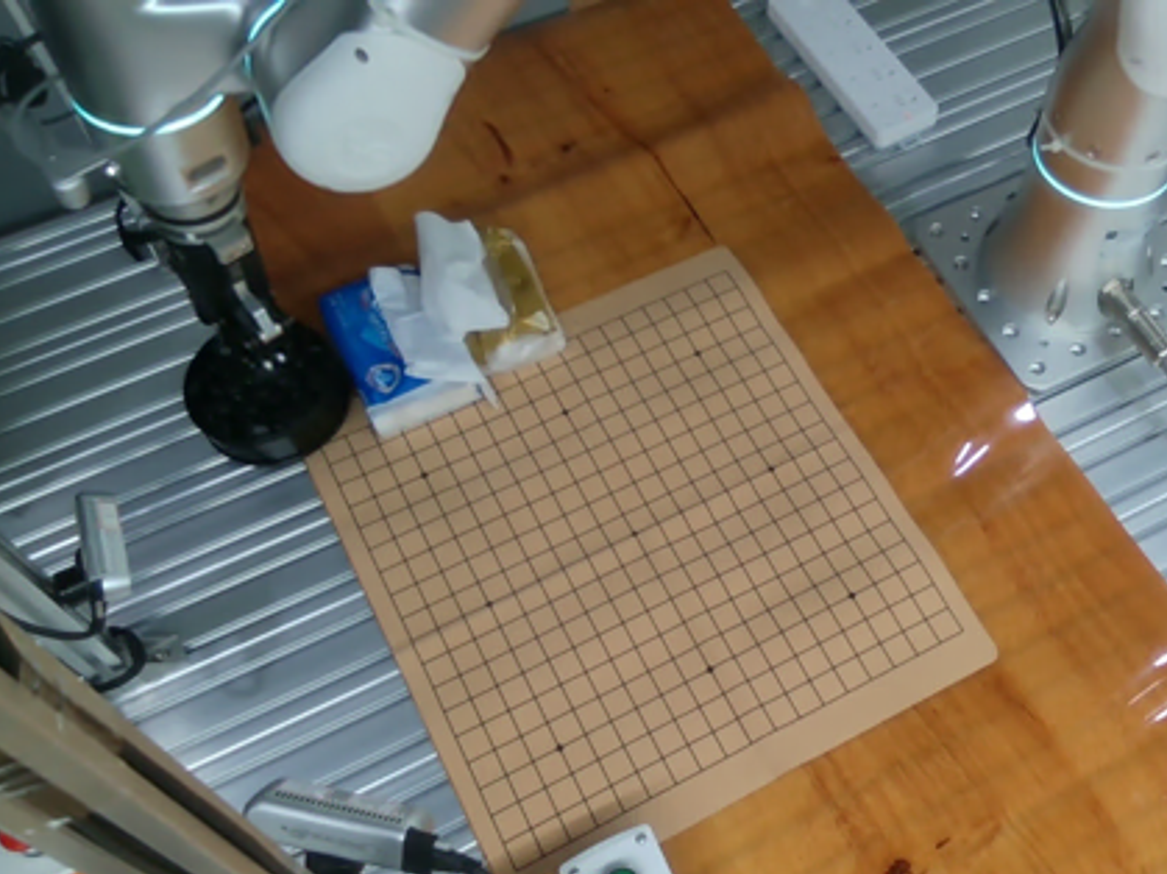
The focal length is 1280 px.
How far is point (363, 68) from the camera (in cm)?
73.2
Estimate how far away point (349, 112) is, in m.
0.746
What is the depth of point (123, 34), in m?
0.763
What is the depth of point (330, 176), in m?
0.780
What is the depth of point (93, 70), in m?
0.784
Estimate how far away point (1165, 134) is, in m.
1.012
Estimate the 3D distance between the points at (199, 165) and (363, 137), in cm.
17.9
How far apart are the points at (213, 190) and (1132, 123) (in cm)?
68.0
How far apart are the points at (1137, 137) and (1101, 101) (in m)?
0.044
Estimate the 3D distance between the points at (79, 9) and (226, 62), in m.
0.082
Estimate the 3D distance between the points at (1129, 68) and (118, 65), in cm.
68.5
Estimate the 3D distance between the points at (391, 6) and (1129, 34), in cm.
51.3
